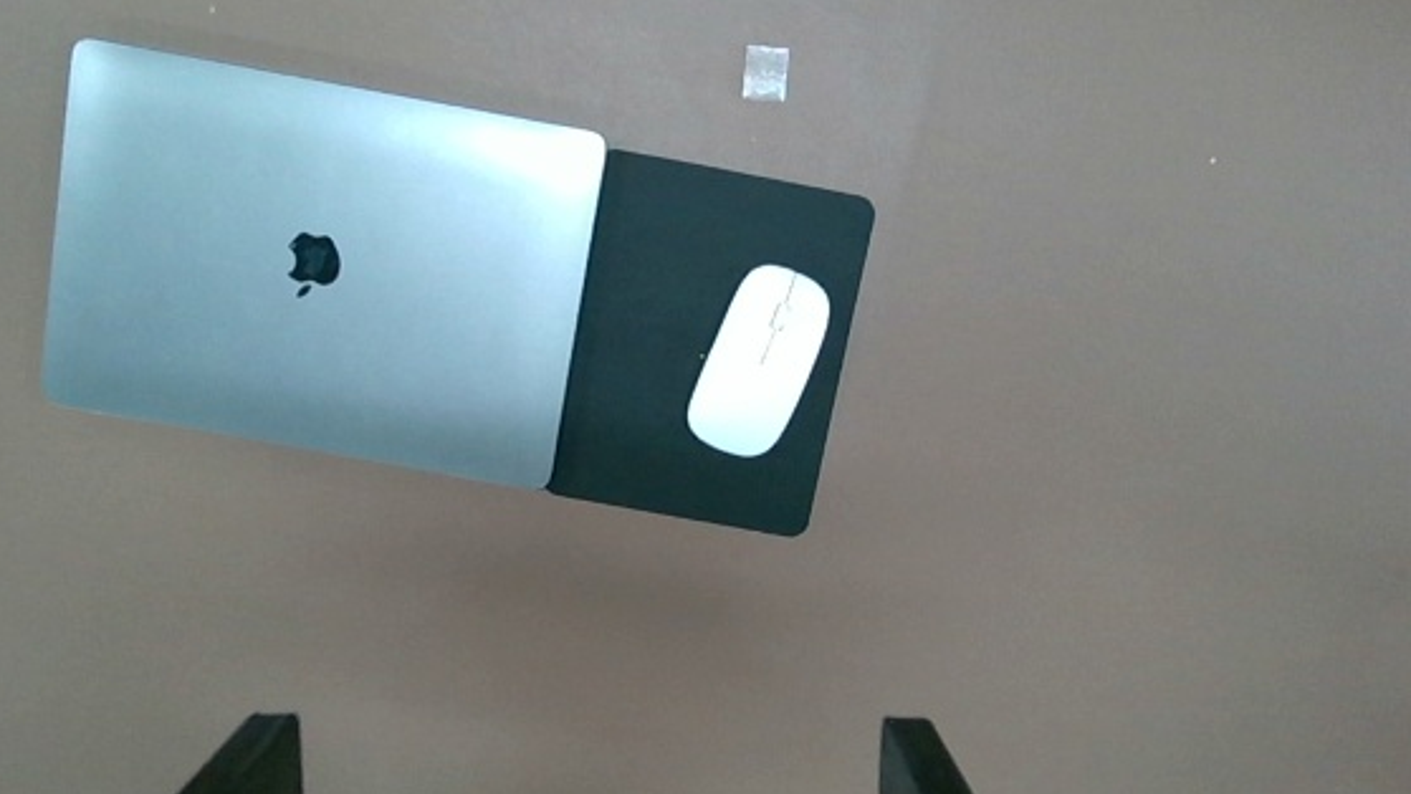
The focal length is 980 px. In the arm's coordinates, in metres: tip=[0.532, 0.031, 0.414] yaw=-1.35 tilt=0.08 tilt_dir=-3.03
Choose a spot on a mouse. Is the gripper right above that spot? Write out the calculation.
Mouse: at (767, 340)
Where the gripper would land: (643, 355)
Error right in the picture ≈ 0.072 m
Error up in the picture ≈ 0.007 m
Picture right, in the arm's axes = (cos(yaw), sin(yaw)) = (cos(-1.35), sin(-1.35)) = (0.219, -0.976)
Picture up, in the arm's axes = (-sin(yaw), cos(yaw)) = (0.976, 0.219)
Move = error right * picture right + error up * picture up = 0.072 * (0.219, -0.976) + 0.007 * (0.976, 0.219) = (0.023, -0.069) m
Target = tip + move = (0.532, 0.031) + (0.023, -0.069) = (0.555, -0.038) m
Length of the move = sqrt(0.023^2 + (-0.069)^2) = 0.073 m
Lined up (within 0.02 m)? 0.073 >= 0.02, so no
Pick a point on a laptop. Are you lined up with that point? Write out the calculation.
Laptop: at (307, 264)
Where the gripper would land: (643, 355)
Error right in the picture ≈ -0.184 m
Error up in the picture ≈ 0.059 m
Picture right, in the arm's axes = (cos(yaw), sin(yaw)) = (cos(-1.35), sin(-1.35)) = (0.219, -0.976)
Picture up, in the arm's axes = (-sin(yaw), cos(yaw)) = (0.976, 0.219)
Move = error right * picture right + error up * picture up = -0.184 * (0.219, -0.976) + 0.059 * (0.976, 0.219) = (0.017, 0.193) m
Target = tip + move = (0.532, 0.031) + (0.017, 0.193) = (0.549, 0.224) m
Length of the move = sqrt(0.017^2 + 0.193^2) = 0.194 m
Lined up (within 0.02 m)? 0.194 >= 0.02, so no
